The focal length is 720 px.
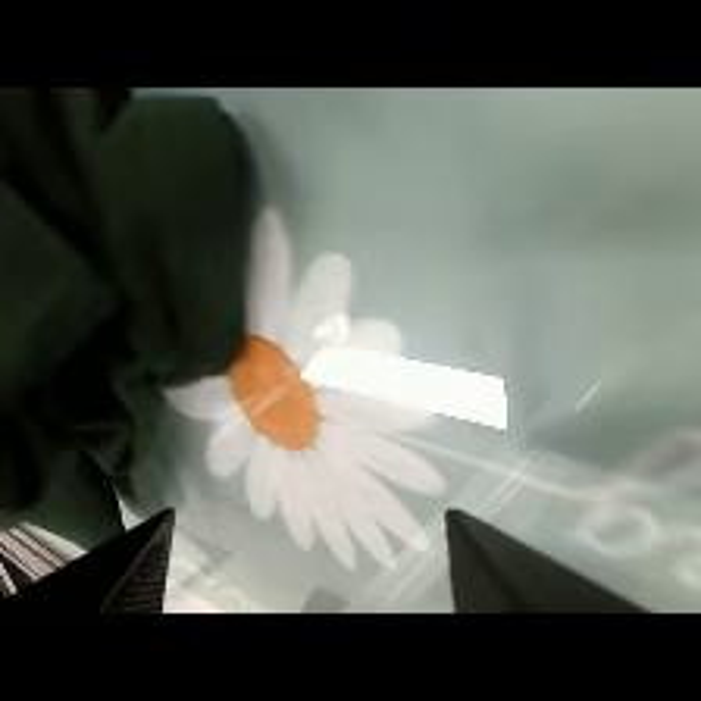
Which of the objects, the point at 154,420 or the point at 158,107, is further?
the point at 154,420

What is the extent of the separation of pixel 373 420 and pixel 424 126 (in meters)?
0.093

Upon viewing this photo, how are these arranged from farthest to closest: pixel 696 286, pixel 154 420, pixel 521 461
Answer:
pixel 154 420 → pixel 521 461 → pixel 696 286

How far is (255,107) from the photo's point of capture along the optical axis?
18.9 cm

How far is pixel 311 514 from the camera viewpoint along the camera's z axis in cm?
27.7

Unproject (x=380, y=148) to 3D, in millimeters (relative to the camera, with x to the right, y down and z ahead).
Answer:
(18, -57, 170)

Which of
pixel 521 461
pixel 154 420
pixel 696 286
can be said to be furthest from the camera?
pixel 154 420

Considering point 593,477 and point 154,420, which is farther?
point 154,420

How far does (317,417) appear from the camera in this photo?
24.2 centimetres

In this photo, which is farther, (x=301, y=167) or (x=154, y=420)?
(x=154, y=420)

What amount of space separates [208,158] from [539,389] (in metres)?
0.108

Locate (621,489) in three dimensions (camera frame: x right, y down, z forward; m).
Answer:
(0.077, 0.024, 0.175)

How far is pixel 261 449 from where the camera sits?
27.7cm

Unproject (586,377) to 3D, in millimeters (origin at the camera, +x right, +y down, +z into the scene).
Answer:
(65, -3, 165)

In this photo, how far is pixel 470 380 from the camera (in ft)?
0.618

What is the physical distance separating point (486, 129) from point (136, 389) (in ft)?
0.620

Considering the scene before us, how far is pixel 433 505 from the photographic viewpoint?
22.5cm

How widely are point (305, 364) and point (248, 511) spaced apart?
104mm

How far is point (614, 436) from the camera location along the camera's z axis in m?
0.168

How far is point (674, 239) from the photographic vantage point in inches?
5.42

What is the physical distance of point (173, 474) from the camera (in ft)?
1.135

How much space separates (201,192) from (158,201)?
16 millimetres
